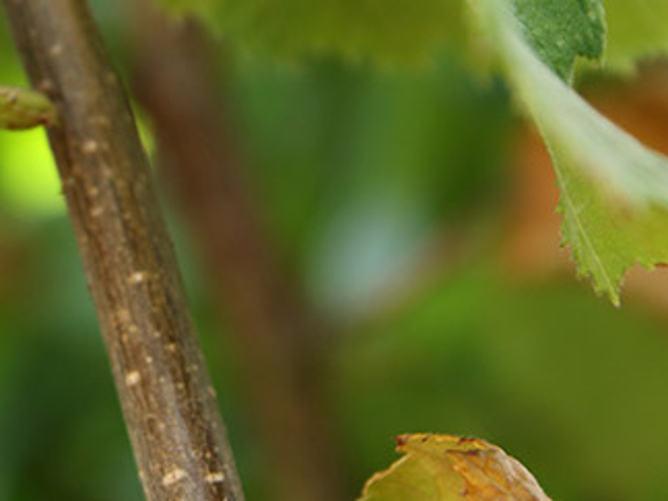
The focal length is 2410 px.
The image puts the yellowing leaf at (452,475) at a depth of 0.174 m.
Point (448,19) and the yellowing leaf at (452,475) are 0.061 m apart.
The camera's distance to point (384,1) comes out to 0.223 m.
The camera sees point (114,234) at a depth of 0.178 m.
Seen from the camera, point (448,19) lies at a depth of 0.225 m.
Point (384,1) lies at a distance from point (110,225) of about 0.055 m.
Point (110,225) has a depth from the camera of 0.179 m.
